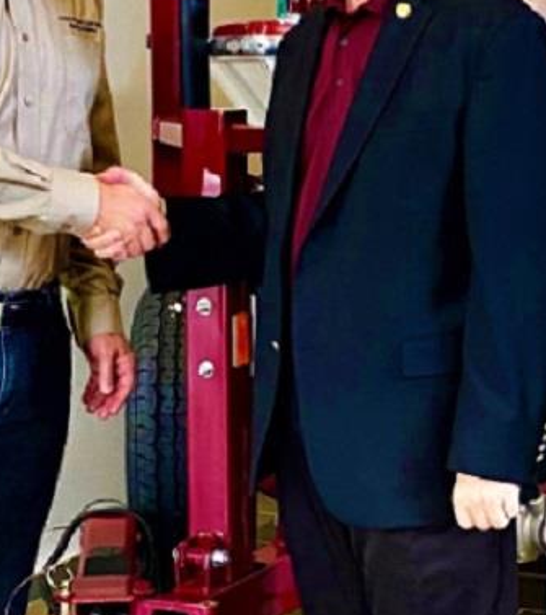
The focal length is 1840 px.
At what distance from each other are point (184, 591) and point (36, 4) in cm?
97

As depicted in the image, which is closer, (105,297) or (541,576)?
(105,297)

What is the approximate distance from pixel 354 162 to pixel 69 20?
557mm

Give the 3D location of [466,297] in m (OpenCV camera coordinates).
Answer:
(0.23, -0.01, 2.16)

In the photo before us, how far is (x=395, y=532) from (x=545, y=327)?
0.31 meters

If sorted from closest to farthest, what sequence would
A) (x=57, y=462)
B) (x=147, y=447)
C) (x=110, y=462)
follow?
1. (x=57, y=462)
2. (x=147, y=447)
3. (x=110, y=462)

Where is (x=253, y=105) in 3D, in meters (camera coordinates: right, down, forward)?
(-0.04, -0.41, 3.76)

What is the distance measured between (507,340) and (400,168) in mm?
234

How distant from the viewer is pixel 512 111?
82.0 inches

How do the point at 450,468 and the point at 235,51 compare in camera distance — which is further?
the point at 235,51

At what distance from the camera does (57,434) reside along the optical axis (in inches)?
102

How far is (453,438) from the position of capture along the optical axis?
84.2 inches

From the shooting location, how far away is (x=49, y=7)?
2.47m

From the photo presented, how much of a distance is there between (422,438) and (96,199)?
0.52 m

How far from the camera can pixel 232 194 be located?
2614 mm

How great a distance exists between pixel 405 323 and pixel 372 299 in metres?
0.05

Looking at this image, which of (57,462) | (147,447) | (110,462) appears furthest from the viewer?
(110,462)

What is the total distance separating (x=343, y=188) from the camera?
7.11 ft

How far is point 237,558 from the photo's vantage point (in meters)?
2.97

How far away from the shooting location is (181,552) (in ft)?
9.63

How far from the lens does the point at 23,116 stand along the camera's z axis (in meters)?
2.42

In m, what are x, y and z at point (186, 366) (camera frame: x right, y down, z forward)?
(-0.14, 0.10, 3.07)

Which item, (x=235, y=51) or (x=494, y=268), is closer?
(x=494, y=268)
